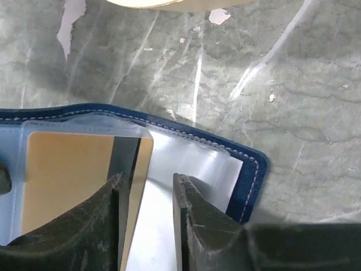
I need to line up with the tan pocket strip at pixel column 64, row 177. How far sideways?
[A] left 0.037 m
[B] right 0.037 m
A

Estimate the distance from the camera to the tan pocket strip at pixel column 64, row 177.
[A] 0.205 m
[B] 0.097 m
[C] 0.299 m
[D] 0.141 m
D

